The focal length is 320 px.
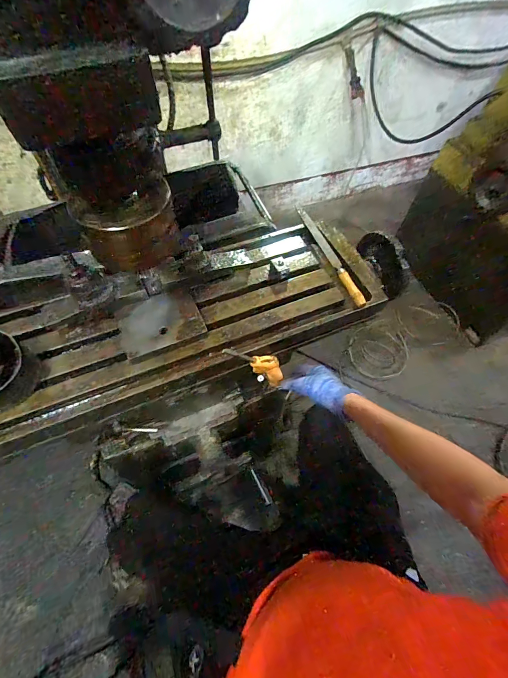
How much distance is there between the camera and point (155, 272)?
1.774 feet

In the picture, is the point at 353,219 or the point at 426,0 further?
the point at 353,219

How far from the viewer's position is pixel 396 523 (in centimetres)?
57.1

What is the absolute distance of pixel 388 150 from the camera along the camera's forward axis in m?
1.933

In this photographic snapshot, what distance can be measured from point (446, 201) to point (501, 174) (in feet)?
0.811

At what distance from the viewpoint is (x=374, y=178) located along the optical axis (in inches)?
91.22

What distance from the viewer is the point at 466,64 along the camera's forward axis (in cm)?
160.9

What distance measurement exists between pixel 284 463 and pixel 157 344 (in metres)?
0.354

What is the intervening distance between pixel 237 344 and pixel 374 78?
5.446 feet

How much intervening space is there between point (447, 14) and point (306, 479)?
2.064 meters

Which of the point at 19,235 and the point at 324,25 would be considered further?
the point at 324,25

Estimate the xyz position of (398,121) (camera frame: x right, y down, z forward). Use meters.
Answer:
(0.796, -1.197, 1.790)

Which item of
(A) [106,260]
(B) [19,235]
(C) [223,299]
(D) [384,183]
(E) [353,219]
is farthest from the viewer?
(D) [384,183]

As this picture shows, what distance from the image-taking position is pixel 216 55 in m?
1.292

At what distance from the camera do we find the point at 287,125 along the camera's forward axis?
1634 millimetres

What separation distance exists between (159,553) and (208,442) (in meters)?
0.210

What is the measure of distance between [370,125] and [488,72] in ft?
1.879

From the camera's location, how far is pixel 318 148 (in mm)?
1793

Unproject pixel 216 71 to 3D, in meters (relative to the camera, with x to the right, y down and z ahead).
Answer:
(-0.157, -1.108, 1.347)

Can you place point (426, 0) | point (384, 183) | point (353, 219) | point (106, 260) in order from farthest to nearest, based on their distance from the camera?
point (384, 183)
point (353, 219)
point (426, 0)
point (106, 260)

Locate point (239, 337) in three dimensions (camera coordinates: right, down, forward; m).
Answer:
(-0.024, -0.002, 0.545)

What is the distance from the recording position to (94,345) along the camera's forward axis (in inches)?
19.73
